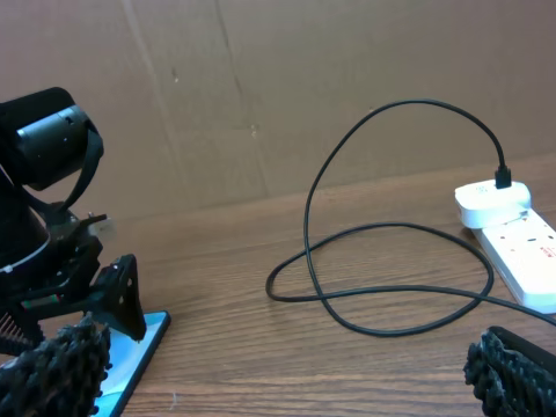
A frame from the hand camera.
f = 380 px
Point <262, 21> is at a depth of 54.4 centimetres.
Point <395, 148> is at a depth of 58.4 centimetres.
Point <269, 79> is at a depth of 57.7 centimetres.
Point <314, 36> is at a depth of 54.0 centimetres.
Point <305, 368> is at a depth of 31.2 centimetres.
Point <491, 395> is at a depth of 8.8 centimetres.
